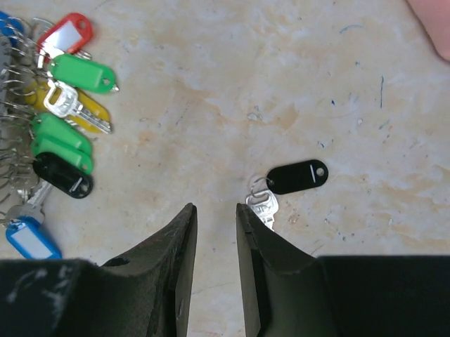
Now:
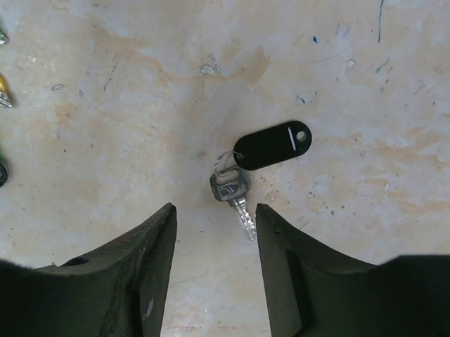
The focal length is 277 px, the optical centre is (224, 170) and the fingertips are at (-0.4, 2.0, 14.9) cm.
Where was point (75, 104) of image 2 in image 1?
[153, 132]
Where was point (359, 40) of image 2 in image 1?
[366, 105]
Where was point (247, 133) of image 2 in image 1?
[278, 166]
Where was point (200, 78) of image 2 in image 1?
[246, 122]
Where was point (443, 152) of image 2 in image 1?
[437, 196]
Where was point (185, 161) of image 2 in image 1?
[227, 182]
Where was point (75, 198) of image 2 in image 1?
[139, 203]
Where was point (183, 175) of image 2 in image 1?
[225, 194]
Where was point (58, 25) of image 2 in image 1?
[153, 79]
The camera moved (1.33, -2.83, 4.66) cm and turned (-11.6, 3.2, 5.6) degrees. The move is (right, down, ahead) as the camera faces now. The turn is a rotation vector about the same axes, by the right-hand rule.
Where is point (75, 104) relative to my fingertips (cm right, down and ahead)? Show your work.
Match in image 1: (153, 132)
Lens distortion: small
Without the rotation = (153, 132) rotated by (11.6, -3.2, -5.6) degrees = (126, 80)
Parallax in x = 126 - 75 = 51 px
Pixels from centre = 126 - 224 = -98 px
Depth = (focal length * move right - pixels from centre * move ahead) / parallax = (277 * 1.33 - (-98) * 4.66) / 51 = (368.41 - (-456.68)) / 51 = 825.09 / 51 = 16.2 cm
Right of the camera: about -8.9 cm
Down from the camera: about -4.0 cm
Offset = (right, down, depth) - fingertips = (-8.9, -4.0, 16.2) - (-0.4, 2.0, 14.9) = (-8.5, -6.0, 1.3) cm
Between the fingers? no
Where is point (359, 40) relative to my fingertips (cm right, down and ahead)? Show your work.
Match in image 1: (366, 105)
Lens distortion: small, but the parallax is too slight for a reliable depth
Depth by eye: about 15.8 cm
Right of the camera: about 7.8 cm
Down from the camera: about -7.6 cm
Offset = (right, down, depth) - fingertips = (7.8, -7.6, 15.8) - (-0.4, 2.0, 14.9) = (8.2, -9.6, 0.9) cm
Between the fingers? no
